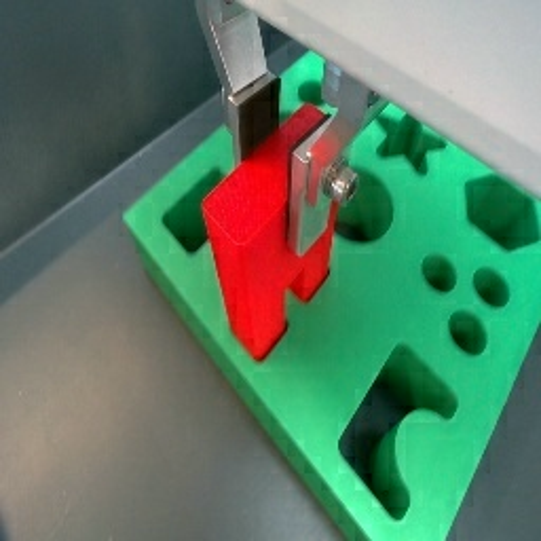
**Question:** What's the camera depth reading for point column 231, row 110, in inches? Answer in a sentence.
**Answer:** From the viewpoint of this photo, point column 231, row 110 is 5.3 in away.

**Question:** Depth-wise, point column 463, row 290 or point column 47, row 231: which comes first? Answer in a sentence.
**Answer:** Between point column 463, row 290 and point column 47, row 231, the lens is nearest to point column 463, row 290.

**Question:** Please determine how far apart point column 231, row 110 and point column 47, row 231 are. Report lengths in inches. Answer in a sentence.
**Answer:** distance from point column 231, row 110 to point column 47, row 231 is roughly 8.9 in

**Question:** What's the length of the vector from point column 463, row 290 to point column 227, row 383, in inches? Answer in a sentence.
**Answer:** The 3D distance between point column 463, row 290 and point column 227, row 383 comes to 6.3 in.

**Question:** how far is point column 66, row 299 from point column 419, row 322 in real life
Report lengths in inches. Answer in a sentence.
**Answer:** Measured point to point, point column 419, row 322 and point column 66, row 299 are 9.9 in apart.

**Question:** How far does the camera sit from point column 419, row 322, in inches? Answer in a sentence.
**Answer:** The range from the camera to point column 419, row 322 is 7.6 in.

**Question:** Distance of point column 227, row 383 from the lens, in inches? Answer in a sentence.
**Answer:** Point column 227, row 383 appears at a camera distance of 9.0 in.

